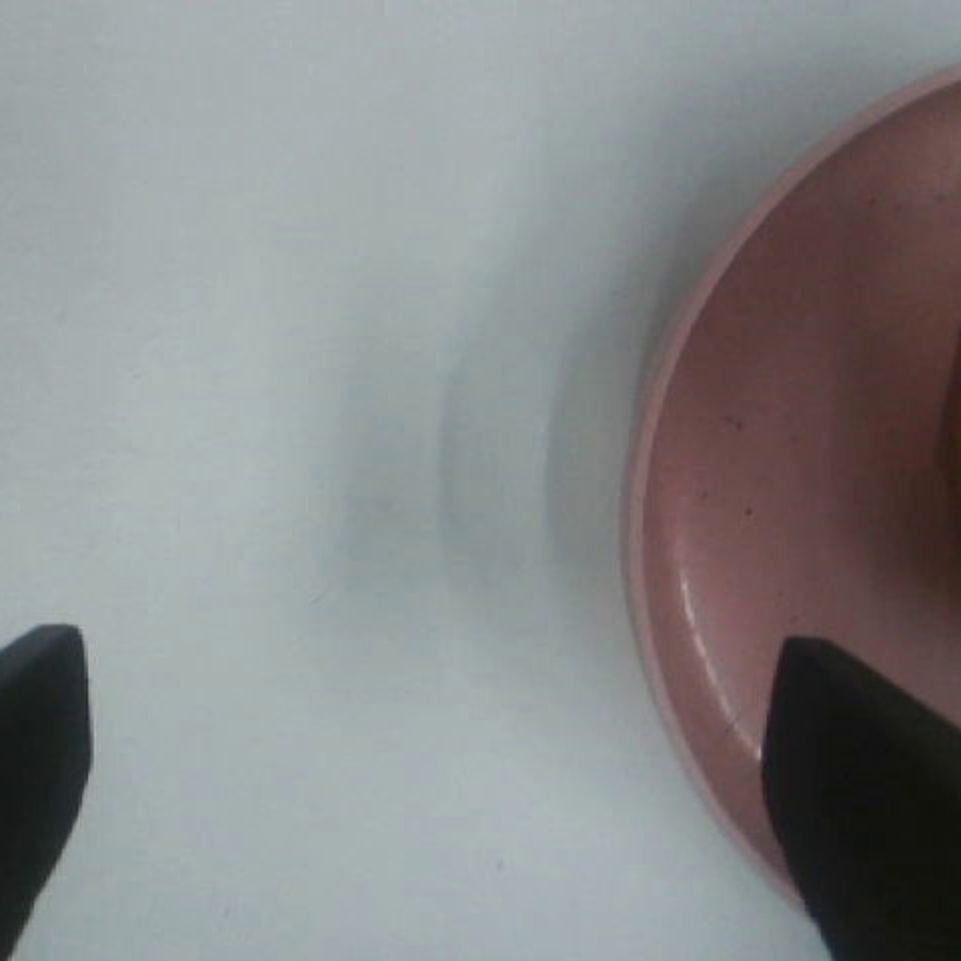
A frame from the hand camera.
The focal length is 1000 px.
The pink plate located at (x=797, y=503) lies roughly 14 cm from the fingertips.
